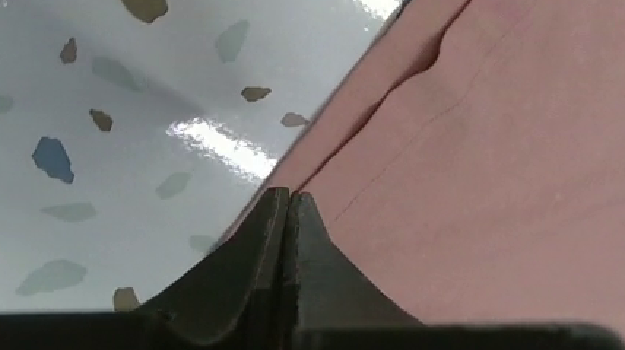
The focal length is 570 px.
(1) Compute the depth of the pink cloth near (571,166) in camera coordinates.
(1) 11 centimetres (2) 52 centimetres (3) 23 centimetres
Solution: (3) 23 centimetres
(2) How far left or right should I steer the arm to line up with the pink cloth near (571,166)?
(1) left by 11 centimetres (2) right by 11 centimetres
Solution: (2) right by 11 centimetres
